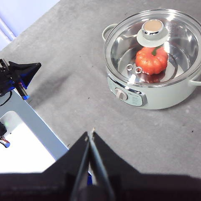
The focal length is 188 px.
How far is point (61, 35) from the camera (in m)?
0.764
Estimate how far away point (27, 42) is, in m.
0.798
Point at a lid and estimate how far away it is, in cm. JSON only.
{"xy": [153, 34], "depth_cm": 41.1}
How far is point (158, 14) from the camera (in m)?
0.492
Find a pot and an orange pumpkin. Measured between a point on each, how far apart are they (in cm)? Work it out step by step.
Pot: pixel (153, 94), depth ≈ 44.3 cm
Orange pumpkin: pixel (152, 59), depth ≈ 47.7 cm
Difference in the image plane ≈ 8.8 cm
Depth difference = 47.7 - 44.3 = 3.4 cm
Straight-line distance = √(difference in the image plane² + depth difference²) = √(8.8² + 3.4²) = 9.4 cm
